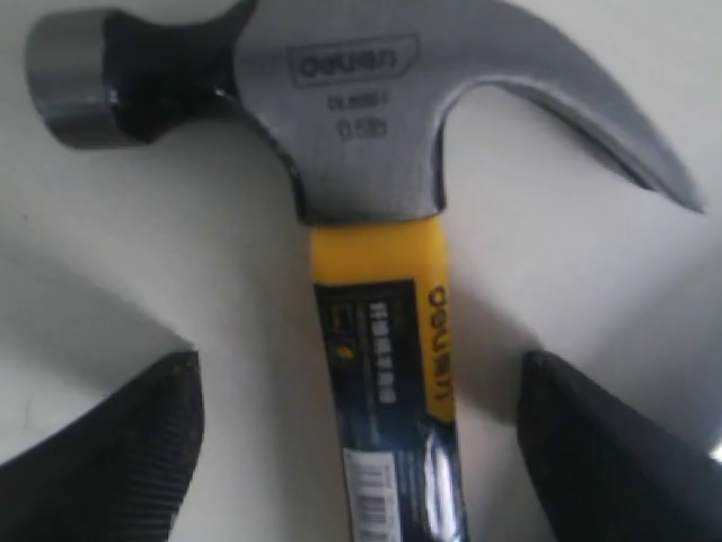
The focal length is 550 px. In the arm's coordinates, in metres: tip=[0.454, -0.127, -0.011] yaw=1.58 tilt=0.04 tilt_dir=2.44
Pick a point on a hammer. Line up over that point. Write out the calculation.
Hammer: pixel (350, 85)
Spot straight below the gripper: (367, 393)
Gap right in the image ≈ -0.003 m
Gap up in the image ≈ 0.065 m
Image right, in the arm's axes = (cos(yaw), sin(yaw)) = (cos(1.58), sin(1.58)) = (-0.009, 1.000)
Image up, in the arm's axes = (-sin(yaw), cos(yaw)) = (-1.000, -0.009)
Move = gap right * image right + gap up * image up = -0.003 * (-0.009, 1.000) + 0.065 * (-1.000, -0.009) = (-0.065, -0.004) m
New position = tip + move = (0.454, -0.127) + (-0.065, -0.004) = (0.389, -0.131) m
Length of the move = sqrt((-0.065)^2 + (-0.004)^2) = 0.065 m
Lined up already (within 0.02 m)? 0.065 >= 0.02, so no
